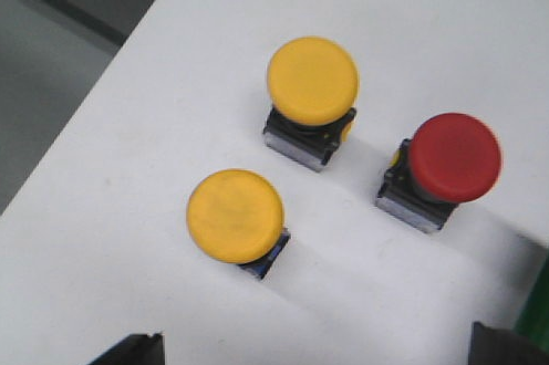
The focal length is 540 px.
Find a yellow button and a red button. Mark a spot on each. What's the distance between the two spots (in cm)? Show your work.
Yellow button: pixel (311, 76), depth ≈ 22.4 cm
Red button: pixel (454, 149), depth ≈ 22.4 cm
Offset in the image plane ≈ 6.6 cm
Depth offset = 22.4 - 22.4 = 0.0 cm
Total distance = √(offset in the image plane² + depth offset²) = √(6.6² + 0.0²) = 6.6 cm
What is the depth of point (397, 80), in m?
0.307
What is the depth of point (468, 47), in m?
0.313
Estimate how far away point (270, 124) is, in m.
0.262
